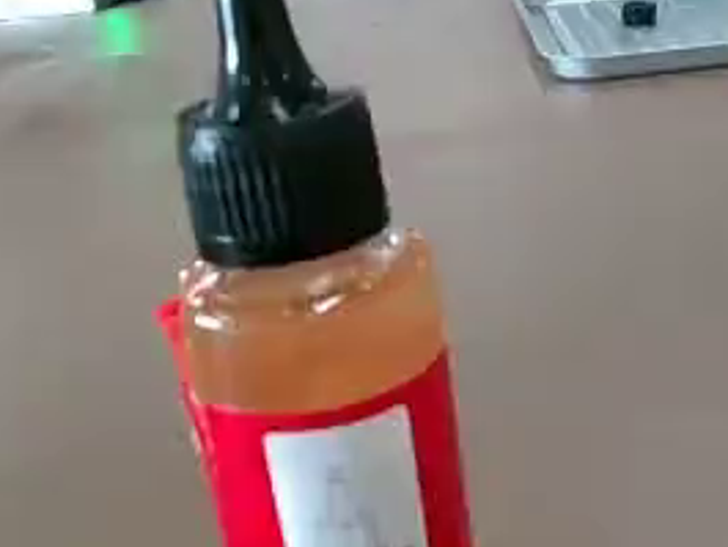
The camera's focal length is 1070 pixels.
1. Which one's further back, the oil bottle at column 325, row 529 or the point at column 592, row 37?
Looks like the point at column 592, row 37.
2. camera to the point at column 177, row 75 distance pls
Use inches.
Maybe 27.5 inches.
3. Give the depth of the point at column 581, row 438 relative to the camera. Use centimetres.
It's roughly 23.4 centimetres from the lens.
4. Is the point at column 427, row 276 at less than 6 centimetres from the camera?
No
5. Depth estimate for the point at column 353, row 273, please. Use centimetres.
11.8 centimetres or so.
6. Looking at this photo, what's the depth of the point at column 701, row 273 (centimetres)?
About 30.3 centimetres from the camera.
